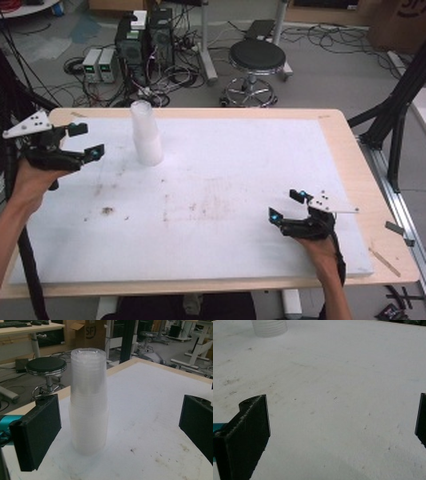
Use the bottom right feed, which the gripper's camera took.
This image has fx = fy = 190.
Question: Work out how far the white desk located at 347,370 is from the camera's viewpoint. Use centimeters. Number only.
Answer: 26

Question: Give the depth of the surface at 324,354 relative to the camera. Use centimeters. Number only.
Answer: 30

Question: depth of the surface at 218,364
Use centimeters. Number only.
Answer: 31

